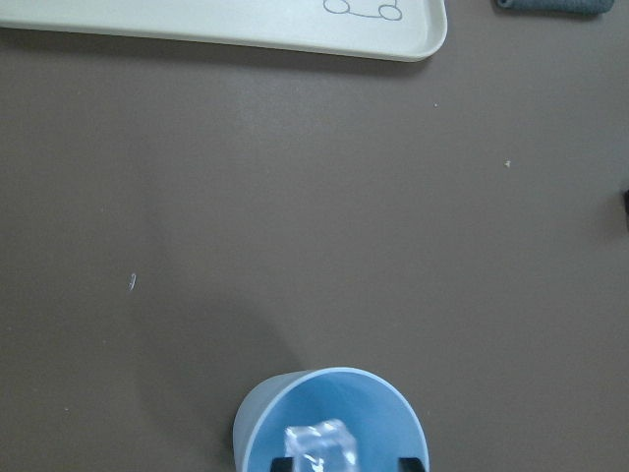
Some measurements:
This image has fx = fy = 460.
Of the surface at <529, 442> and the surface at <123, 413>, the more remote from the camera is the surface at <529, 442>.
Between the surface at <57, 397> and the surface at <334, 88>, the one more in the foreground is the surface at <57, 397>.
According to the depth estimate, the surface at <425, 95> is 12.6 in from the camera.
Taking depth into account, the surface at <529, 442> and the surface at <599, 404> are 2.6 in apart.
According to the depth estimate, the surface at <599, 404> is 12.5 in from the camera.
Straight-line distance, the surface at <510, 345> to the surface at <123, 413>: 9.4 in.
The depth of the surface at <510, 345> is 12.0 in.
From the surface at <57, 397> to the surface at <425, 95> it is 11.2 in.
